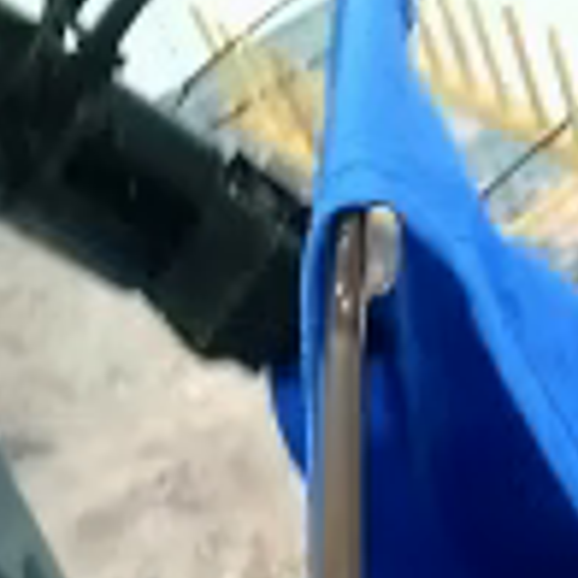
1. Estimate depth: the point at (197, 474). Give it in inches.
29.8
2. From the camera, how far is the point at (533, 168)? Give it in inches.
34.6
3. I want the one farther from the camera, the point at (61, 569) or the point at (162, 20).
point at (162, 20)
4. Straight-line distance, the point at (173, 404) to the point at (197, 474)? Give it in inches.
2.9
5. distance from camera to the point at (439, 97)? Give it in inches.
38.8
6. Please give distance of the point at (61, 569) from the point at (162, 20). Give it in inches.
23.1
